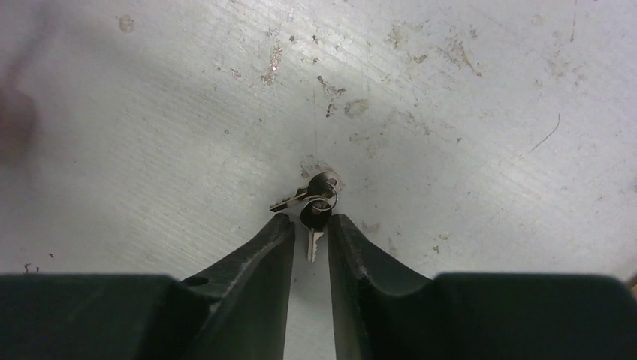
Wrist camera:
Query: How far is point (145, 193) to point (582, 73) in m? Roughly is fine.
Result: 0.20
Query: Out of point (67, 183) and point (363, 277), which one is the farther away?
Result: point (67, 183)
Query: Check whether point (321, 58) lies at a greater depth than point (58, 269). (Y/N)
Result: N
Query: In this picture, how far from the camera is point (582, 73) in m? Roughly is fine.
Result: 0.13
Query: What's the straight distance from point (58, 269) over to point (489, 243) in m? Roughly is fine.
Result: 0.21
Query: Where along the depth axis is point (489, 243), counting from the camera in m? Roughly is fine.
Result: 0.15
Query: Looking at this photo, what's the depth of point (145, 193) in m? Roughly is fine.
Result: 0.15
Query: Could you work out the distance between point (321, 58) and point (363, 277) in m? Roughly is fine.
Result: 0.09
